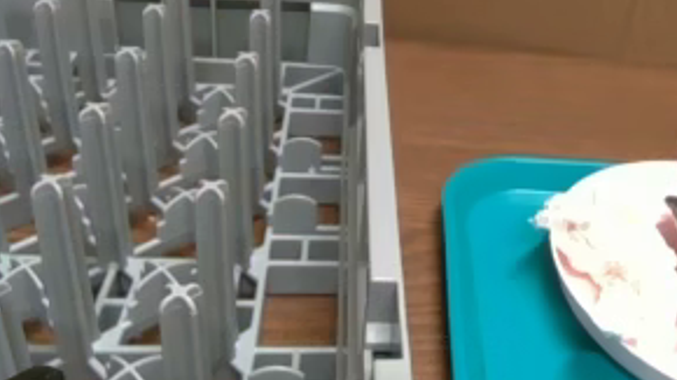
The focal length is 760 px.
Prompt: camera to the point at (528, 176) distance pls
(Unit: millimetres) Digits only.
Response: 424

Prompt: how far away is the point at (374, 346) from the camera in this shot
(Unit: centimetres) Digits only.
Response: 21.8

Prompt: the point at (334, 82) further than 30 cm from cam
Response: yes

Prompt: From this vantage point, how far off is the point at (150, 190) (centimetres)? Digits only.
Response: 39.2

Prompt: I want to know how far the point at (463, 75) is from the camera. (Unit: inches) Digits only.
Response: 21.9

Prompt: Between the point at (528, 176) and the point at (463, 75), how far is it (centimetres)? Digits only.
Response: 15.3

